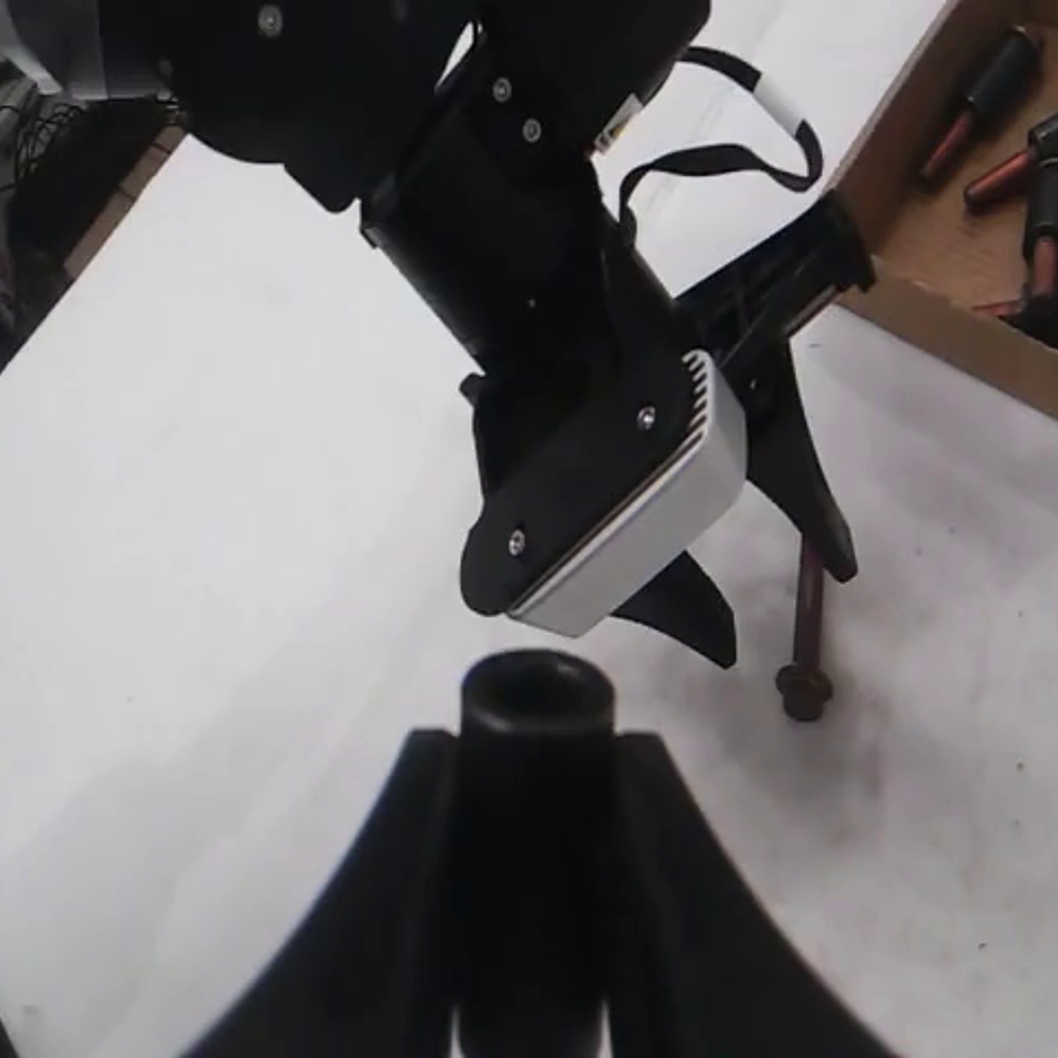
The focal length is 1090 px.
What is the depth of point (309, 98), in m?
0.250
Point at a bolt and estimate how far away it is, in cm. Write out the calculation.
Pixel: (801, 682)
Opposite edges: (797, 574), (806, 721)
Size in pixels = √((806 - 797)² + (721 - 574)²) = 147 px
Real size ≈ 5.1 cm
Distance from the camera = focal length × real size / size in pixels = 1090 × 5.1 / 147 = 37.8 cm
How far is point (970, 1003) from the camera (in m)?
0.297
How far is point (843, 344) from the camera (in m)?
0.419
